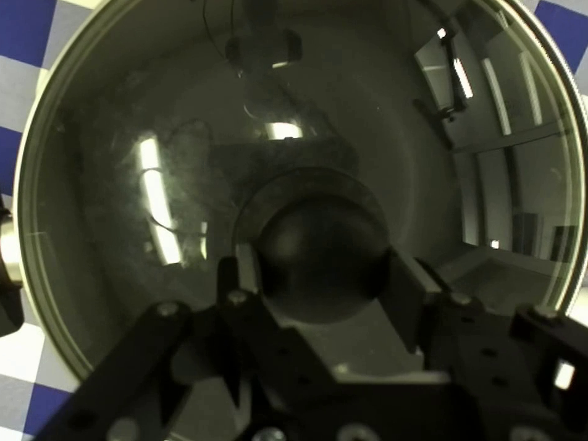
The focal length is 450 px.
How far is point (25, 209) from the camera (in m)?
0.20
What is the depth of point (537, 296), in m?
0.21
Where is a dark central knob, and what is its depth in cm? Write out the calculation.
Position in the image: (322, 244)
Edge pixels: (314, 196), (335, 321)
Apparent size = sqrt((335 - 314)^2 + (321 - 196)^2) = 127 px
Actual size ≈ 4.5 cm
Depth = focal length * actual size / apparent size = 450 * 4.5 / 127 = 15.9 cm
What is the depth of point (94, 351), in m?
0.21
